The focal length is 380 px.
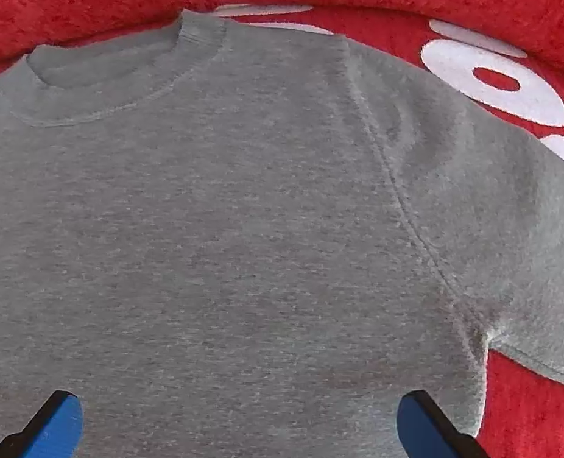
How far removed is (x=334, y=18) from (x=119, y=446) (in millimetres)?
298

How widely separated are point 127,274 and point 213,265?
0.144ft

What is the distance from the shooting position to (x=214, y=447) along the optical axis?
143mm

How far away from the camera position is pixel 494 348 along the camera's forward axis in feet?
0.53

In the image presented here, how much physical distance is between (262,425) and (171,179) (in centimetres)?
13.0

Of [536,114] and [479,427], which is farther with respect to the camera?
[536,114]

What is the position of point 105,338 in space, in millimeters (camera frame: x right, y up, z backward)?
(-85, -51, -162)

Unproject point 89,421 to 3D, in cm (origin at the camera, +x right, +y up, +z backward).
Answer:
(-9.2, -9.1, -14.6)

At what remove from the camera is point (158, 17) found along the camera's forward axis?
0.23 metres

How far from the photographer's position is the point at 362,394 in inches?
5.97

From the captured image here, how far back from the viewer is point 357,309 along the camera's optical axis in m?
0.17

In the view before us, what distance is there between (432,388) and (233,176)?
0.465 ft

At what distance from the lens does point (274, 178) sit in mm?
190

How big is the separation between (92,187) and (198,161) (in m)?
0.06

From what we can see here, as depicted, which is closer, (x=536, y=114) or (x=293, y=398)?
(x=293, y=398)

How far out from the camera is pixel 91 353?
15.9 centimetres

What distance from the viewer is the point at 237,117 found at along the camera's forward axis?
0.20 metres

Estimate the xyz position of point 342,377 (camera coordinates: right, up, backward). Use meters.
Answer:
(0.028, -0.064, -0.155)

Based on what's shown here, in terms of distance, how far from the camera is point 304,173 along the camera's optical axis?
0.625 feet
